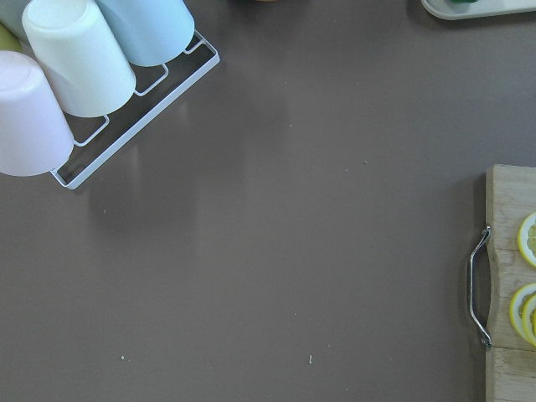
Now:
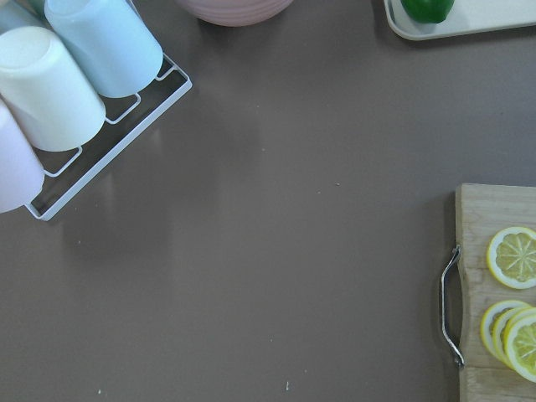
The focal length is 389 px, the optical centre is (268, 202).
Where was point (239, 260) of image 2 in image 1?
[264, 236]
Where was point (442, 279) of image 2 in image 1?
[471, 259]
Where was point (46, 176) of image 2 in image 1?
[74, 144]
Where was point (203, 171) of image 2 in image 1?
[229, 145]
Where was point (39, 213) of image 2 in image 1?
[65, 182]
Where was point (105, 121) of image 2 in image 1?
[134, 91]
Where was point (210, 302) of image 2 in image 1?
[234, 276]
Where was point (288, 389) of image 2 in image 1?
[311, 362]
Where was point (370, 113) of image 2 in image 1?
[400, 91]
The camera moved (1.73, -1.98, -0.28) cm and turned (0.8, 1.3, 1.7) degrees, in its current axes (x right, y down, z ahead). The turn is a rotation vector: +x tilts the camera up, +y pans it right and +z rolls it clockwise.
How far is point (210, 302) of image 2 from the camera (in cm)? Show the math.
Match in image 1: (234, 276)
Lens distortion: small
Without the rotation = (234, 276) rotated by (-0.8, -1.3, -1.7) degrees = (227, 283)
Shift in y = 283 - 302 = -19 px
Pixels from centre = 283 - 202 = 81 px
Depth = (focal length * move down - pixels from centre * move ahead) / shift = (389 * (-1.98) - 81 * (-0.28)) / (-19) = (-770.22 - (-22.68)) / (-19) = -747.54 / (-19) = 39.3 cm
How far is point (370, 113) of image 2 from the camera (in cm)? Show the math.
Match in image 1: (400, 91)
Lens distortion: small
Without the rotation = (400, 91) rotated by (-0.8, -1.3, -1.7) degrees = (387, 94)
Shift in y = 94 - 113 = -19 px
Pixels from centre = 94 - 202 = -108 px
Depth = (focal length * move down - pixels from centre * move ahead) / shift = (389 * (-1.98) - (-108) * (-0.28)) / (-19) = (-770.22 - 30.24) / (-19) = -800.46 / (-19) = 42.1 cm
